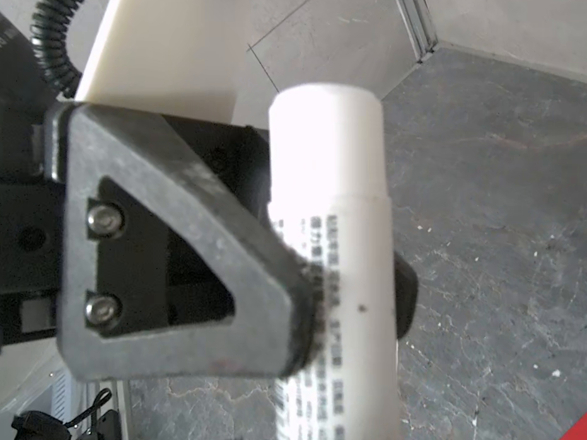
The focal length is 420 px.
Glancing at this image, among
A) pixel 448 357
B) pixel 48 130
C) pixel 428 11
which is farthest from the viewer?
pixel 428 11

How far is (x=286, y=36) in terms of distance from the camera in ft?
2.326

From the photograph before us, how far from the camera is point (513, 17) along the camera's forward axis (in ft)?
1.887

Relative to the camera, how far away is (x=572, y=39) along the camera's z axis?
0.507 metres

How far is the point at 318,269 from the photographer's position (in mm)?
74

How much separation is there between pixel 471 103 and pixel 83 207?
59.4 cm

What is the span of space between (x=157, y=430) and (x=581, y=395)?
471 millimetres

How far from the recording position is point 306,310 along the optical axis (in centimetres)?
7.0

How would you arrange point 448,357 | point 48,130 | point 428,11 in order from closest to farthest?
point 48,130
point 448,357
point 428,11

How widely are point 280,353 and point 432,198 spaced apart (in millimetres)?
488

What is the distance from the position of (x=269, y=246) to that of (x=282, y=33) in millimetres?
690

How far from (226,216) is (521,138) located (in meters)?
0.520

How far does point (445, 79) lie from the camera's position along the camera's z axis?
2.168ft

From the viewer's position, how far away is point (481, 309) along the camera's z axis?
400mm

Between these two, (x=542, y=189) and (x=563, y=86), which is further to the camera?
(x=563, y=86)

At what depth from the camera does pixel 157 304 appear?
0.385ft

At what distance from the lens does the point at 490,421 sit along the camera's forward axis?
33.9 cm

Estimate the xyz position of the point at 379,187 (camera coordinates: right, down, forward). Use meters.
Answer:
(0.016, -0.005, 0.076)

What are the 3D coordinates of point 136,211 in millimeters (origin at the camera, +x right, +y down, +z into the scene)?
(-38, -2, 111)

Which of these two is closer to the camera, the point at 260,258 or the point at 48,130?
the point at 260,258

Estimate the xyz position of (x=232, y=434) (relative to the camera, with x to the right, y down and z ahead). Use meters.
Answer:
(-0.064, 0.222, 0.478)

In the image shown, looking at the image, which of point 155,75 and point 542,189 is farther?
point 542,189

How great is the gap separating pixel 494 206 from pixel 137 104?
43.4 centimetres
